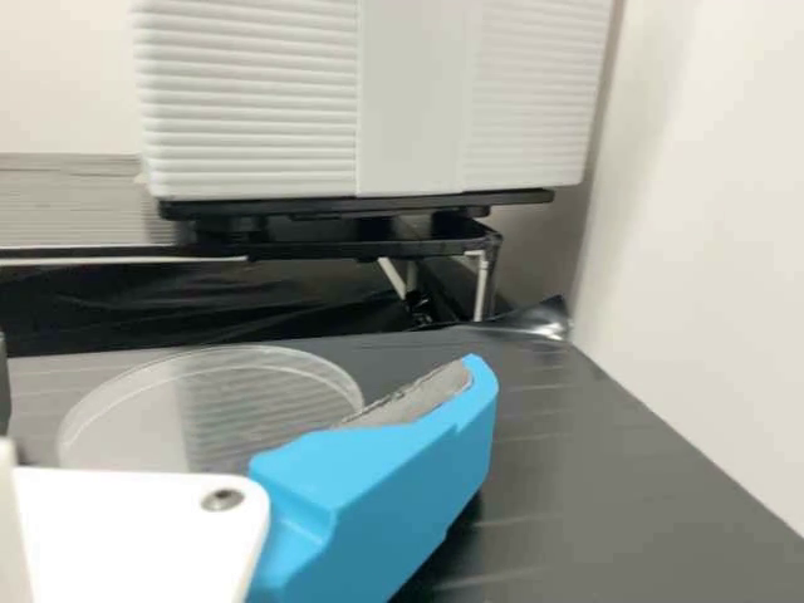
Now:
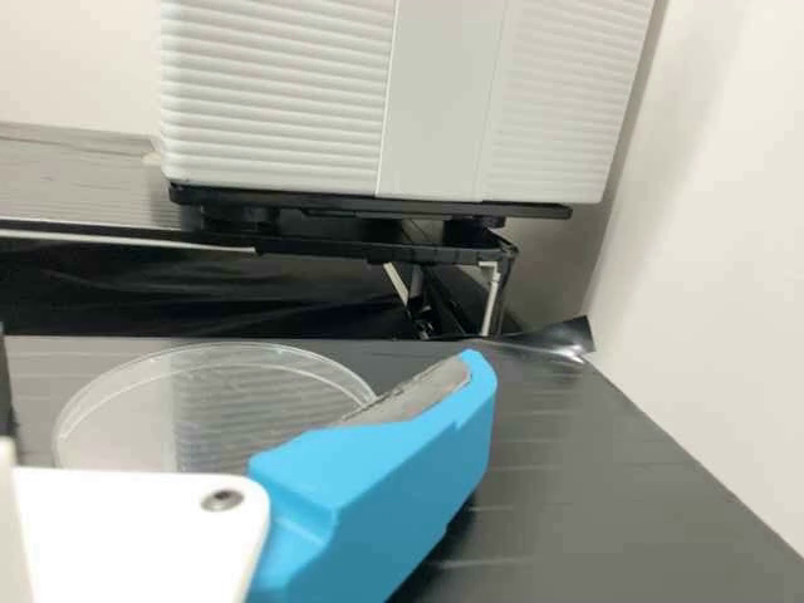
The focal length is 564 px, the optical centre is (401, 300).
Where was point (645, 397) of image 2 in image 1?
[638, 370]
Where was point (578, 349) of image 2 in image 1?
[556, 328]
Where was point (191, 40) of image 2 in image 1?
[165, 62]
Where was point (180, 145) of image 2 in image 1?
[163, 163]
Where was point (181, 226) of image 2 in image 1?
[175, 241]
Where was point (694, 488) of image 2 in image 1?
[662, 447]
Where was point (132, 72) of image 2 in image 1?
[117, 93]
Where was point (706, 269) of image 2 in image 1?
[685, 240]
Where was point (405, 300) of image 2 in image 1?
[402, 295]
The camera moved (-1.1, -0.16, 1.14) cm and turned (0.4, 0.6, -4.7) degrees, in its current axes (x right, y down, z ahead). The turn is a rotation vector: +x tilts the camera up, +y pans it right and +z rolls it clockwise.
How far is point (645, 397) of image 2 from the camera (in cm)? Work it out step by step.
Match in image 1: (638, 370)
Lens distortion: small
With the camera's turn undone = (638, 370) rotated by (-0.4, -0.6, 4.7) degrees = (625, 393)
Disparity in x = 625 - 645 = -20 px
Pixels from centre = 625 - 401 = 224 px
Depth = (focal length · move right - pixels from centre · move ahead) / disparity = (564 · (-1.1) - 224 · 1.14) / (-20) = (-620.4 - 255.36) / (-20) = -875.76 / (-20) = 43.8 cm
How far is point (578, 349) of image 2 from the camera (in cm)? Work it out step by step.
Match in image 1: (556, 328)
Lens distortion: small
With the camera's turn undone = (556, 328) rotated by (-0.4, -0.6, 4.7) degrees = (547, 344)
Disparity in x = 547 - 578 = -31 px
Pixels from centre = 547 - 401 = 146 px
Depth = (focal length · move right - pixels from centre · move ahead) / disparity = (564 · (-1.1) - 146 · 1.14) / (-31) = (-620.4 - 166.44) / (-31) = -786.84 / (-31) = 25.4 cm
